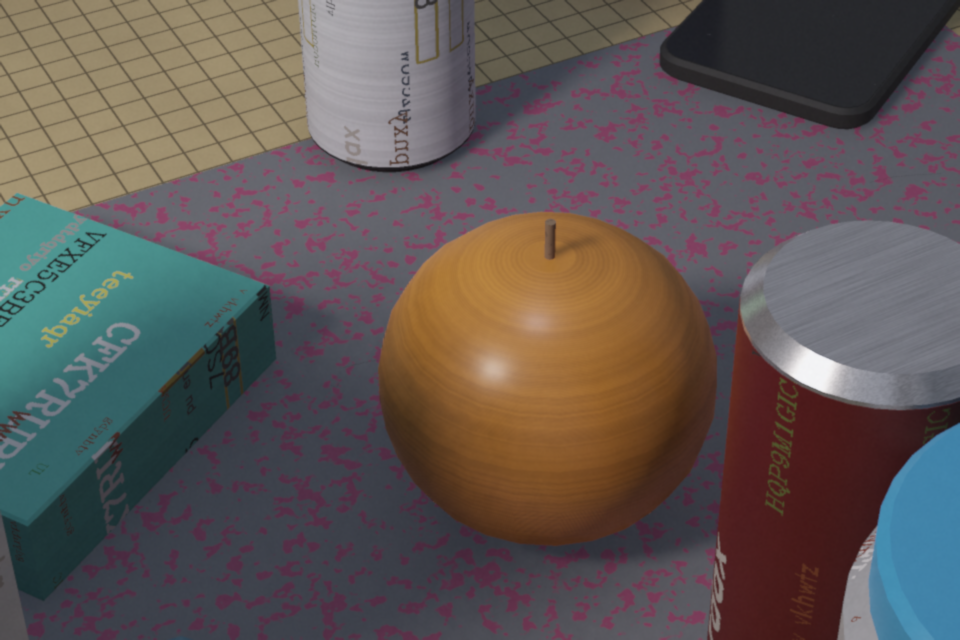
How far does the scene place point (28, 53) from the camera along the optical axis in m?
0.699

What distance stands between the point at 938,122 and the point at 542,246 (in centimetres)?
22.0

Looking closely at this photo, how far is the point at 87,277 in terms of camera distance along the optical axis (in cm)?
56.2

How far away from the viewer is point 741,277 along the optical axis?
23.78 inches

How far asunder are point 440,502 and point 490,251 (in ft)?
0.202

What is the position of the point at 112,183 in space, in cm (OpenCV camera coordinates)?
(-11.3, -4.2, 64.3)

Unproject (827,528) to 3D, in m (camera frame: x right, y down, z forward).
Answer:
(0.066, 0.040, 0.395)

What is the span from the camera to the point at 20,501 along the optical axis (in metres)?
0.498

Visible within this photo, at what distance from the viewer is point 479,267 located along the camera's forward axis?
0.490m

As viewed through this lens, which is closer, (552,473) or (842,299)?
(842,299)

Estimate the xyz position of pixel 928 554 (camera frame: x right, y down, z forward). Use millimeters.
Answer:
(73, 38, 339)

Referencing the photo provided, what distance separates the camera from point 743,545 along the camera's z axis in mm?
416

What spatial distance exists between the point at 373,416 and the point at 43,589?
0.334ft

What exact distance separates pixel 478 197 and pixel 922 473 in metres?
0.298

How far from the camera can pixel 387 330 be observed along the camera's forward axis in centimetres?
50.8

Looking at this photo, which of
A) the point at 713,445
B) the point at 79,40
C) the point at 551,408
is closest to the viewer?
the point at 551,408

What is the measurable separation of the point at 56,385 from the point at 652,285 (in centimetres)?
15.5

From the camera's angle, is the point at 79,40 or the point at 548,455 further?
the point at 79,40

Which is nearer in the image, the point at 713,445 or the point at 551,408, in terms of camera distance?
the point at 551,408

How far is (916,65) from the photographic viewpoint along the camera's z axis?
2.256 feet

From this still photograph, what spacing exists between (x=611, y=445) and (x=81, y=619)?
0.450ft

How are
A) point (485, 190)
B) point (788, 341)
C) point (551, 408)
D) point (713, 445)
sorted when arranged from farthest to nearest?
point (485, 190), point (713, 445), point (551, 408), point (788, 341)

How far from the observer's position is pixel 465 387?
0.478 m
